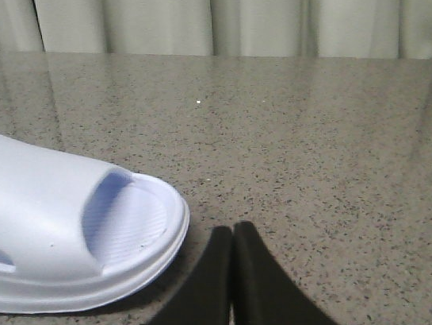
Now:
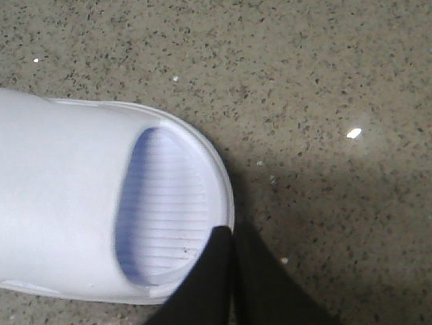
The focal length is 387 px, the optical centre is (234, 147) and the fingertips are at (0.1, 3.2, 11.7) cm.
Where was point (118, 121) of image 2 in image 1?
[97, 163]
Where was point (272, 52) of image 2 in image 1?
[222, 163]
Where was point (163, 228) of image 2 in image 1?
[124, 237]
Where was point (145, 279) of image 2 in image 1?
[102, 262]
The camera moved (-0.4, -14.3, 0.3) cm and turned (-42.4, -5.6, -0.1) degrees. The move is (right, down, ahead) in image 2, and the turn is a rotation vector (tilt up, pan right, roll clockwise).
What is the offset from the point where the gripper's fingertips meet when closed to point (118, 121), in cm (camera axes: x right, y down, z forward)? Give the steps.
In image 1: (97, 163)
Lens distortion: small
Without the rotation = (97, 163) rotated by (42.4, 5.6, 0.1) degrees = (106, -173)
Shift in y = -173 - 121 = -294 px
Pixels from centre = -173 - 147 = -320 px
Depth = (focal length × move down - pixels from centre × move ahead) / shift = (387 × (-14.3) - (-320) × 0.3) / (-294) = (-5534.1 - (-96)) / (-294) = -5438.1 / (-294) = 18.5 cm
Right of the camera = (x - centre x) × depth / focal length = (118 - 234) × 18.5 / 387 = -5.5 cm
Down from the camera = (y - centre y) × depth / focal length = (121 - 147) × 18.5 / 387 = -1.2 cm
Offset = (right, down, depth) - fingertips = (-5.5, -1.2, 18.5) - (0.1, 3.2, 11.7) = (-5.6, -4.4, 6.8) cm
Between the fingers? no
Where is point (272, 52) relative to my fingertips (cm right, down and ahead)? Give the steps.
In image 1: (222, 163)
Lens distortion: small
Without the rotation = (222, 163) rotated by (42.4, 5.6, 0.1) degrees = (264, -179)
Shift in y = -179 - 52 = -231 px
Pixels from centre = -179 - 147 = -326 px
Depth = (focal length × move down - pixels from centre × move ahead) / shift = (387 × (-14.3) - (-326) × 0.3) / (-231) = (-5534.1 - (-97.8)) / (-231) = -5436.3 / (-231) = 23.5 cm
Right of the camera = (x - centre x) × depth / focal length = (272 - 234) × 23.5 / 387 = 2.3 cm
Down from the camera = (y - centre y) × depth / focal length = (52 - 147) × 23.5 / 387 = -5.8 cm
Offset = (right, down, depth) - fingertips = (2.3, -5.8, 23.5) - (0.1, 3.2, 11.7) = (2.2, -9.0, 11.8) cm
Between the fingers? no
